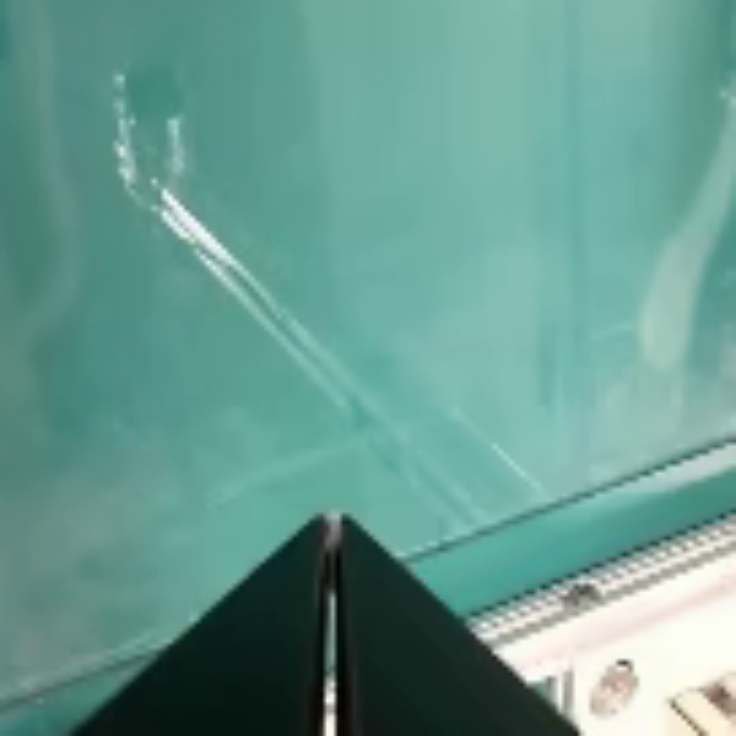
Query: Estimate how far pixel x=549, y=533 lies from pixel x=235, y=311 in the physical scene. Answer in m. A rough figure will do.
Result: Around 0.14m, point to point.
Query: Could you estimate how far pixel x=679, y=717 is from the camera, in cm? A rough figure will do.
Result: Roughly 48cm.
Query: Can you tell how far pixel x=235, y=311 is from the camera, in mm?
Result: That's 343mm.
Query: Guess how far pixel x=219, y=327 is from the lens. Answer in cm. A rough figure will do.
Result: Close to 34cm.
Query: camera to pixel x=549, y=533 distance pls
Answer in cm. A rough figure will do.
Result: Close to 42cm.
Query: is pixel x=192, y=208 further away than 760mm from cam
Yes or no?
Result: No
